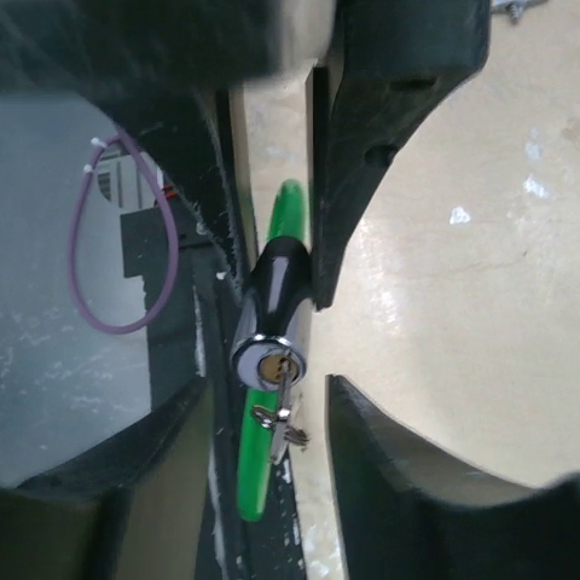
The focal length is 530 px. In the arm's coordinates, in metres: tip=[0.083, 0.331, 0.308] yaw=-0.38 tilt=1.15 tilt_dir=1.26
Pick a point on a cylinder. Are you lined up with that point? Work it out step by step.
Cylinder: at (273, 320)
Going straight down, the gripper lands at: (266, 390)
Offset right in the image ≈ 0.004 m
Offset up in the image ≈ 0.017 m
Image right, in the arm's axes = (cos(yaw), sin(yaw)) = (cos(-0.38), sin(-0.38)) = (0.929, -0.371)
Image up, in the arm's axes = (-sin(yaw), cos(yaw)) = (0.371, 0.929)
Move = offset right · image right + offset up · image up = 0.004 · (0.929, -0.371) + 0.017 · (0.371, 0.929) = (0.010, 0.014) m
Goal = tip + move = (0.083, 0.331) + (0.010, 0.014) = (0.093, 0.345) m
Length of the move = √(0.010² + 0.014²) = 0.017 m
Lined up (within 0.02 m)? 0.017 < 0.02, so yes
